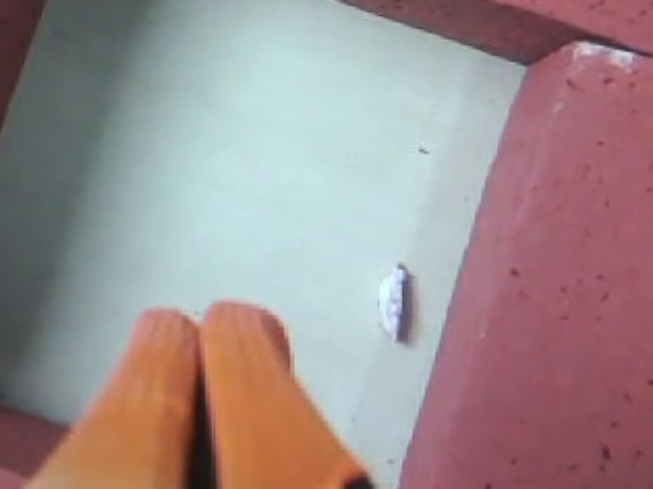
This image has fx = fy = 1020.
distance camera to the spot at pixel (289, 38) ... 252 mm
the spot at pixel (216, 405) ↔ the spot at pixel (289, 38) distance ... 171 mm
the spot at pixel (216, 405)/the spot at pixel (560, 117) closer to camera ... The spot at pixel (216, 405)
